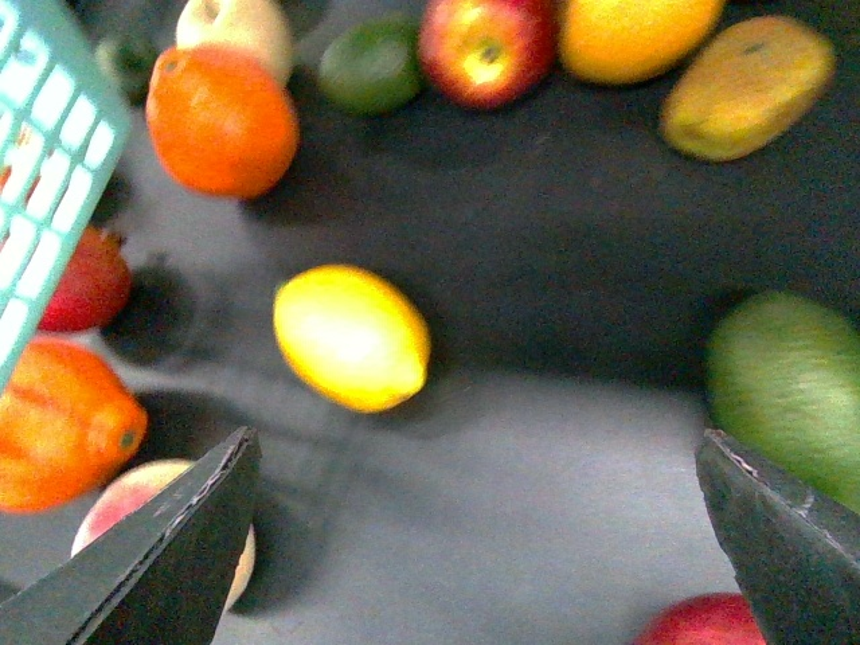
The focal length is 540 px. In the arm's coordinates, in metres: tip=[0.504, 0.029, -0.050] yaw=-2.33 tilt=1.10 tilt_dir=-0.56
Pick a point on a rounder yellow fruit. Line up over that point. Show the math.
Rounder yellow fruit: pixel (351, 335)
Going straight down, the gripper lands at: (577, 565)
Gap right in the picture ≈ -0.084 m
Gap up in the picture ≈ 0.094 m
Picture right, in the arm's axes = (cos(yaw), sin(yaw)) = (cos(-2.33), sin(-2.33)) = (-0.688, -0.725)
Picture up, in the arm's axes = (-sin(yaw), cos(yaw)) = (0.725, -0.688)
Move = gap right × picture right + gap up × picture up = -0.084 × (-0.688, -0.725) + 0.094 × (0.725, -0.688) = (0.126, -0.004) m
Goal = tip + move = (0.504, 0.029) + (0.126, -0.004) = (0.630, 0.025) m
Length of the move = √(0.126² + (-0.004)²) = 0.126 m
Lined up already (within 0.02 m)? 0.126 ≥ 0.02, so no
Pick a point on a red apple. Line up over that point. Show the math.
Red apple: pixel (485, 50)
Going straight down, the gripper lands at: (577, 565)
Gap right in the picture ≈ -0.008 m
Gap up in the picture ≈ 0.254 m
Picture right, in the arm's axes = (cos(yaw), sin(yaw)) = (cos(-2.33), sin(-2.33)) = (-0.688, -0.725)
Picture up, in the arm's axes = (-sin(yaw), cos(yaw)) = (0.725, -0.688)
Move = gap right × picture right + gap up × picture up = -0.008 × (-0.688, -0.725) + 0.254 × (0.725, -0.688) = (0.190, -0.169) m
Goal = tip + move = (0.504, 0.029) + (0.190, -0.169) = (0.694, -0.140) m
Length of the move = √(0.190² + (-0.169)²) = 0.254 m
Lined up already (within 0.02 m)? 0.254 ≥ 0.02, so no
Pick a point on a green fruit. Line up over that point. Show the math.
Green fruit: pixel (368, 77)
Going straight down, the gripper lands at: (577, 565)
Gap right in the picture ≈ -0.085 m
Gap up in the picture ≈ 0.277 m
Picture right, in the arm's axes = (cos(yaw), sin(yaw)) = (cos(-2.33), sin(-2.33)) = (-0.688, -0.725)
Picture up, in the arm's axes = (-sin(yaw), cos(yaw)) = (0.725, -0.688)
Move = gap right × picture right + gap up × picture up = -0.085 × (-0.688, -0.725) + 0.277 × (0.725, -0.688) = (0.259, -0.129) m
Goal = tip + move = (0.504, 0.029) + (0.259, -0.129) = (0.763, -0.100) m
Length of the move = √(0.259² + (-0.129)²) = 0.289 m
Lined up already (within 0.02 m)? 0.289 ≥ 0.02, so no
